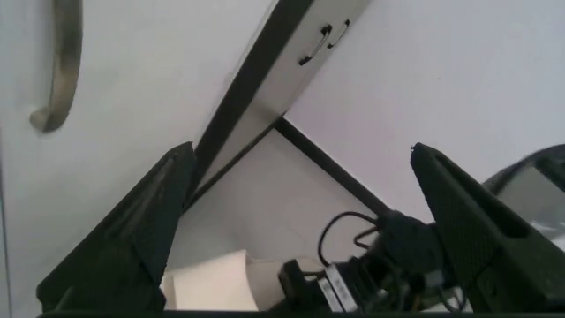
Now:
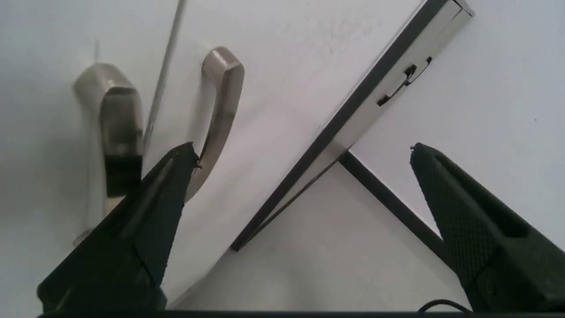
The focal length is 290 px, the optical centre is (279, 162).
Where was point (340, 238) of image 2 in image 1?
[280, 201]
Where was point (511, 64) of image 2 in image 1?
[420, 28]
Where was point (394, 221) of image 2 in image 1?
[331, 181]
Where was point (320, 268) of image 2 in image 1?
[262, 230]
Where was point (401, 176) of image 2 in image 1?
[334, 138]
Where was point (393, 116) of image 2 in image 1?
[323, 81]
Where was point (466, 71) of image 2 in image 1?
[384, 35]
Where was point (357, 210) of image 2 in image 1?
[296, 174]
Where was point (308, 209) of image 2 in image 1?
[248, 176]
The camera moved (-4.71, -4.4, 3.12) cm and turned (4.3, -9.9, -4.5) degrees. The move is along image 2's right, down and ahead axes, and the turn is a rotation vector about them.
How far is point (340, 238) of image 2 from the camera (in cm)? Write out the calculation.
In image 1: (280, 201)
Lens distortion: small
Without the rotation = (280, 201) rotated by (-4.3, 9.9, 4.5) degrees = (327, 226)
Shift in x = 327 − 340 = -13 px
Pixels from centre = 327 − 279 = 48 px
Depth = (focal length × move right − pixels from centre × move ahead) / shift = (290 × (-4.71) − 48 × 3.12) / (-13) = (-1365.9 − 149.76) / (-13) = -1515.66 / (-13) = 116.6 cm
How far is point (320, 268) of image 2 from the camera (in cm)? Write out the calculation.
In image 1: (262, 230)
Lens distortion: small
Without the rotation = (262, 230) rotated by (-4.3, 9.9, 4.5) degrees = (306, 254)
Shift in x = 306 − 320 = -14 px
Pixels from centre = 306 − 279 = 27 px
Depth = (focal length × move right − pixels from centre × move ahead) / shift = (290 × (-4.71) − 27 × 3.12) / (-14) = (-1365.9 − 84.24) / (-14) = -1450.14 / (-14) = 103.6 cm
